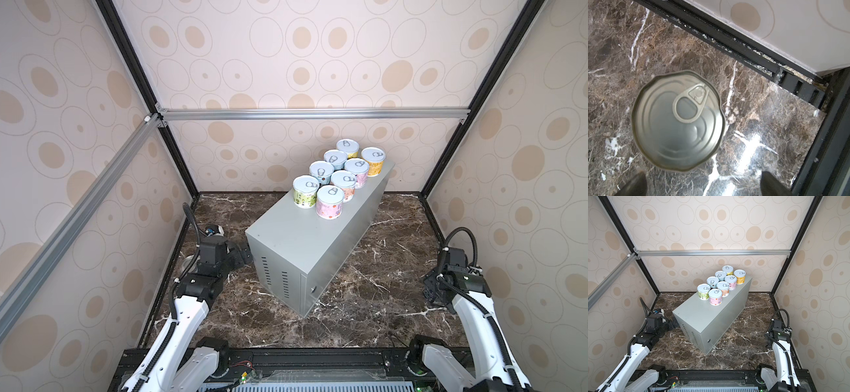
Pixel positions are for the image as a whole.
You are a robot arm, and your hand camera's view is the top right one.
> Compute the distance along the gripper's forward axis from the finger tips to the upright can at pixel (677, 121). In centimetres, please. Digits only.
2.4
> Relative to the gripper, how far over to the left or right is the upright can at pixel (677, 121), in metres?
0.018 left
